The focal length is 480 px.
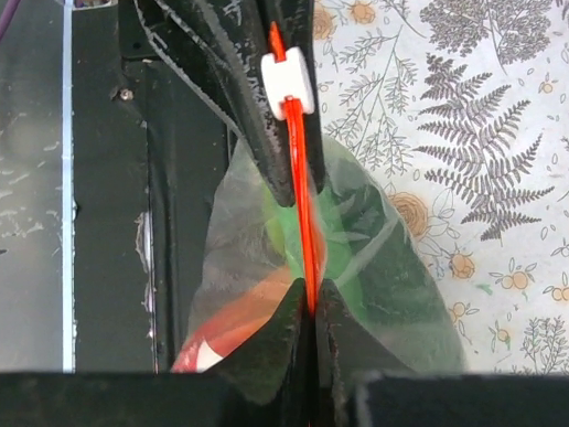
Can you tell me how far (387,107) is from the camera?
37.5 centimetres

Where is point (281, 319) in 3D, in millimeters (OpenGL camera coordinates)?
(0, -24, -106)

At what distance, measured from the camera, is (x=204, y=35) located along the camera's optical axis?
0.138m

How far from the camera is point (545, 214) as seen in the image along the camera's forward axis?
349 millimetres

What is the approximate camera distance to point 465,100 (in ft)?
1.218

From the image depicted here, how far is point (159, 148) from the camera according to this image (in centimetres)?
38.1

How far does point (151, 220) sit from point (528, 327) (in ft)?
0.958

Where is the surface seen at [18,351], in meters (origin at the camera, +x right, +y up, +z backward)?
(-0.195, -0.101, -0.357)

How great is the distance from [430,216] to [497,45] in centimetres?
15.3

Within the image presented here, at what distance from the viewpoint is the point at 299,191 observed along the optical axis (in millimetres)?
130

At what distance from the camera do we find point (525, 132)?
0.362 metres

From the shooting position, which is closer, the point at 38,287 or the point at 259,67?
the point at 259,67

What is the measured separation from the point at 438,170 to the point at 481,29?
126 mm

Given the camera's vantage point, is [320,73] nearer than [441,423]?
No

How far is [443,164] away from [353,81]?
9.8 centimetres

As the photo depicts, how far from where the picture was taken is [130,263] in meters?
0.363

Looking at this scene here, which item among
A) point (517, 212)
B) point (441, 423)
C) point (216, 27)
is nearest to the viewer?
point (441, 423)

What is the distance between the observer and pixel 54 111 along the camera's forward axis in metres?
0.393

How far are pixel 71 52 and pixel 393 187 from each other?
28.2cm

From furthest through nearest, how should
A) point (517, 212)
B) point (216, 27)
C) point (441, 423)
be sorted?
1. point (517, 212)
2. point (216, 27)
3. point (441, 423)

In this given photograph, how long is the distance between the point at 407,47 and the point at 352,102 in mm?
65

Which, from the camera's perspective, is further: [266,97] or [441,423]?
[266,97]

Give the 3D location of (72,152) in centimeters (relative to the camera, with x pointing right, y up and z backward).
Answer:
(-16.6, 4.7, -38.6)
